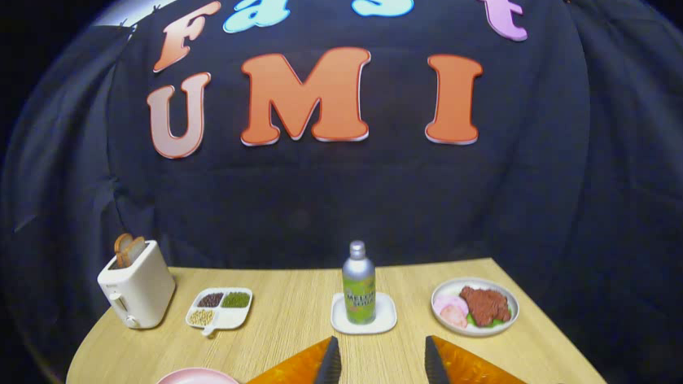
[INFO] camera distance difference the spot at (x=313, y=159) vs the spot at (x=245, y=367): 34.6cm
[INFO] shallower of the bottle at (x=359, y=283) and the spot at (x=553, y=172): the bottle at (x=359, y=283)
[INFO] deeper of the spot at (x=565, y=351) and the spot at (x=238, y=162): the spot at (x=238, y=162)
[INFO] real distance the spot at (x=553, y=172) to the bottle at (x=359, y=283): 63.7cm
